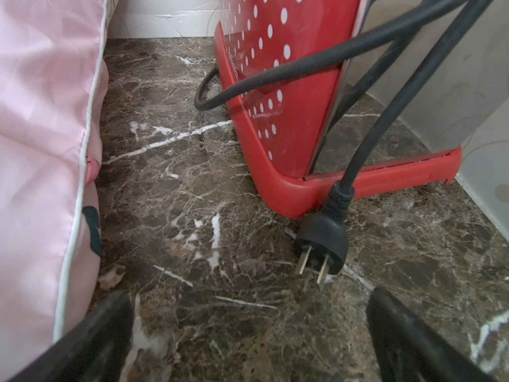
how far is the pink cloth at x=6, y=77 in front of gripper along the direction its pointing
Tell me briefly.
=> 7.4cm forward.
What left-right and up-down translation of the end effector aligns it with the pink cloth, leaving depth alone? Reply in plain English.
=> 13.4cm to the left and 6.9cm up in the gripper's own frame.
